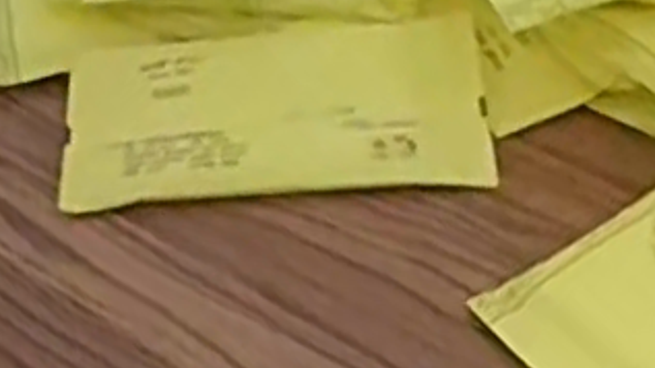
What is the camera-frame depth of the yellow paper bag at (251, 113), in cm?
52.0
